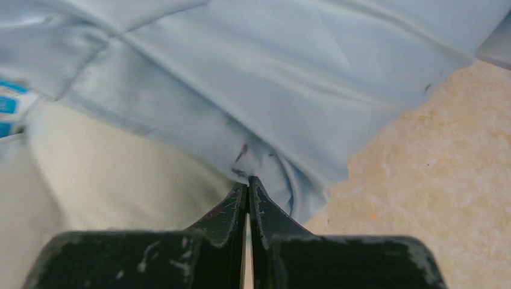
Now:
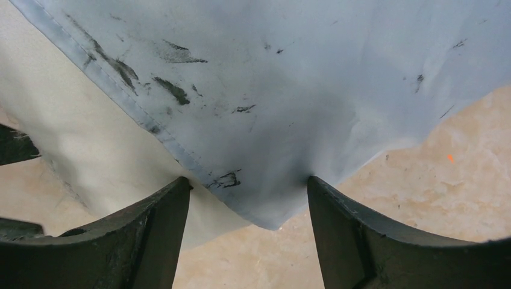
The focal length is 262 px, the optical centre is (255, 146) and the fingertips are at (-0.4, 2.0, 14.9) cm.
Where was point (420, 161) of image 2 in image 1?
[353, 221]
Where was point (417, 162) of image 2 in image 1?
[351, 222]
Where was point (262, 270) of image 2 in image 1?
out of view
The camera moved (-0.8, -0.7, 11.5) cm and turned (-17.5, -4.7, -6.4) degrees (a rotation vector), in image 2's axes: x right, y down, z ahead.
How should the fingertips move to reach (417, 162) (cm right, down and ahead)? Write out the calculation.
Match in image 1: (351, 222)
Lens distortion: small
With the camera's turn undone = (351, 222) rotated by (17.5, 4.7, 6.4) degrees = (366, 152)
Parallax in x = 366 − 417 = -51 px
Pixels from centre = 366 − 255 = 111 px
Depth = (focal length × move right − pixels from centre × move ahead) ÷ parallax = (262 × (-0.8) − 111 × 11.5) ÷ (-51) = (-209.6 − 1276.5) ÷ (-51) = -1486.1 ÷ (-51) = 29.1 cm
Right of the camera ≈ 18.2 cm
Down from the camera ≈ 1.9 cm
From the fingertips = (right, down, depth) − fingertips = (18.2, 1.9, 29.1) − (-0.4, 2.0, 14.9) = (18.6, -0.1, 14.2) cm
If I closed now, would that point be between the fingertips? no
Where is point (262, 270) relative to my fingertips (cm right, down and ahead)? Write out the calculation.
Match in image 1: out of view, so can't triangulate
Estimated depth ≈ 27.3 cm
Right of the camera = (x − centre x) × depth ÷ focal length = (262 − 255) × 27.3 ÷ 262 = 0.7 cm
Down from the camera = (y − centre y) × depth ÷ focal length = (270 − 146) × 27.3 ÷ 262 = 12.9 cm
From the fingertips = (right, down, depth) − fingertips = (0.7, 12.9, 27.3) − (-0.4, 2.0, 14.9) = (1.1, 10.9, 12.4) cm
If I closed now, would that point be between the fingertips? no
